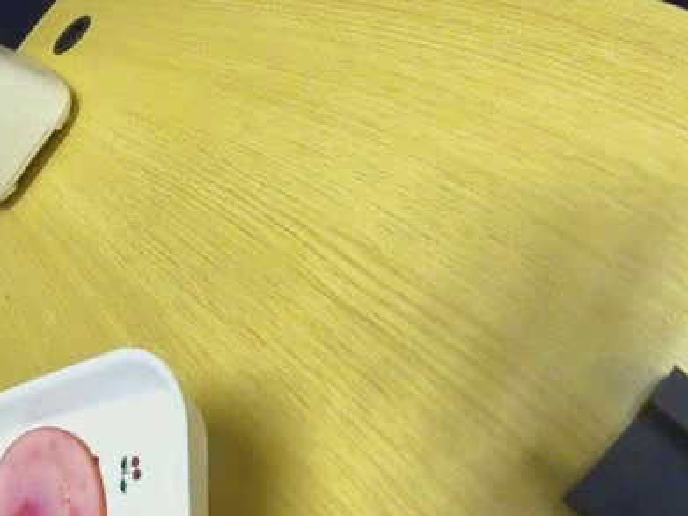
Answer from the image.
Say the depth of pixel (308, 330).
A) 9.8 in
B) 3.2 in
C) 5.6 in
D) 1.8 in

A

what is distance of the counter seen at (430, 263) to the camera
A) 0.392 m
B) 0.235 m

B

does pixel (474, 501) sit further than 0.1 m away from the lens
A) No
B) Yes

B

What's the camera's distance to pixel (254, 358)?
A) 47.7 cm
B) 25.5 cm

B

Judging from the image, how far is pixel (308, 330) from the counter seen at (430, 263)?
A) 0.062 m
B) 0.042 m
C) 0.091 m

A

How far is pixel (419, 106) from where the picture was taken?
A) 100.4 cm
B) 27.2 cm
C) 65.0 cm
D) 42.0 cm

B

